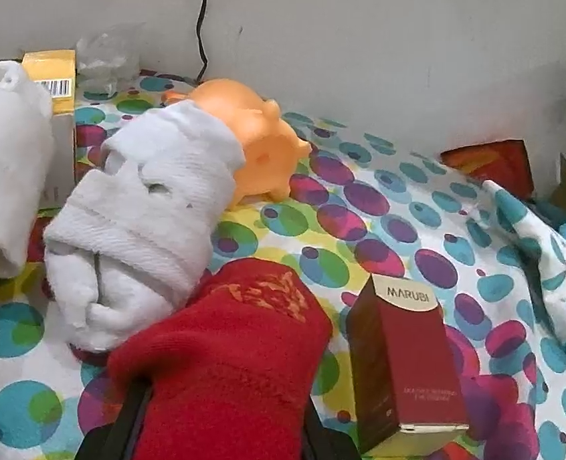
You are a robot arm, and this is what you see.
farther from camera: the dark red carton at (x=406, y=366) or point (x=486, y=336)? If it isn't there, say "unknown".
point (x=486, y=336)

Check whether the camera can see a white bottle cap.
no

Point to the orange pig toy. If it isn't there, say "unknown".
(x=262, y=139)

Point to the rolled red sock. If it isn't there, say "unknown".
(x=229, y=373)

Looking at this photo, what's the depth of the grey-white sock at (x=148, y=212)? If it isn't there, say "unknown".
4.5 inches

